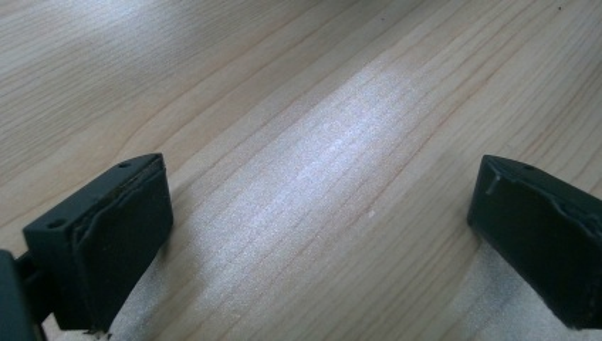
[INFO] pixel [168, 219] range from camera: 3.6 inches.
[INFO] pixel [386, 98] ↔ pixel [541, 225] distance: 2.6 inches.
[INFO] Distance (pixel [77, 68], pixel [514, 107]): 6.6 inches.
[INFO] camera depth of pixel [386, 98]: 4.5 inches.
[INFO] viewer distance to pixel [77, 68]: 4.7 inches.
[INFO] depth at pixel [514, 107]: 4.5 inches.
